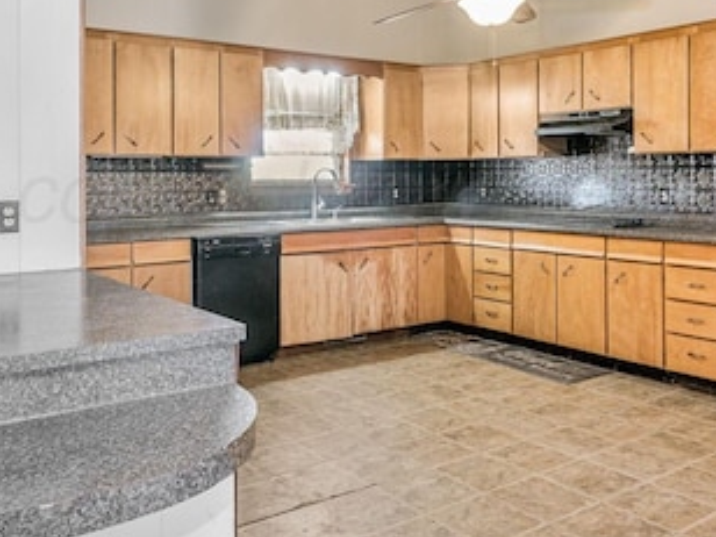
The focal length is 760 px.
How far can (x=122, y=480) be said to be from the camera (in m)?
1.40

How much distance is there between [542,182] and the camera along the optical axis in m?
6.48

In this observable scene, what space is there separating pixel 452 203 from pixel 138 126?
10.7ft

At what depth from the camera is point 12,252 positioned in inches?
116

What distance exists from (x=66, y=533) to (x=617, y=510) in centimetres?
250

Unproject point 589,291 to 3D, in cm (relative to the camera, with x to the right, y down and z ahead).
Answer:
(160, 15, 540)

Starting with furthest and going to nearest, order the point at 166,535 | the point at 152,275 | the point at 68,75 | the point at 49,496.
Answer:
the point at 152,275, the point at 68,75, the point at 166,535, the point at 49,496

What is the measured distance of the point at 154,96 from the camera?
5055mm

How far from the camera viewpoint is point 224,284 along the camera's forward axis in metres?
5.18

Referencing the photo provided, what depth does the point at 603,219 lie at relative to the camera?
5.82m

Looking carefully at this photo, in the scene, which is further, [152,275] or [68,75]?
[152,275]

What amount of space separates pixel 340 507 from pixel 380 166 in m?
3.99

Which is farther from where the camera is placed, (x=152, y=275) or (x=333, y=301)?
(x=333, y=301)

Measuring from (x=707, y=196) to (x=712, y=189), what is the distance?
6cm

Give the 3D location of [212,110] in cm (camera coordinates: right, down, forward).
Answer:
(-104, -113, 533)

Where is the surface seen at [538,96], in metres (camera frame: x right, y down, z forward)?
(1.42, -1.37, 5.96)

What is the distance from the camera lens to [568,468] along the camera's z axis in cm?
366

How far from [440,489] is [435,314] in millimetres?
3101

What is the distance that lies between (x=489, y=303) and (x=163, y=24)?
325 cm

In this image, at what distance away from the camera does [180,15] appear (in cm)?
524

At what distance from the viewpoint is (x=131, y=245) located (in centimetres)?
477

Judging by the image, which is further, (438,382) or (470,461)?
(438,382)

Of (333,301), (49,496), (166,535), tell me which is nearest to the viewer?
(49,496)
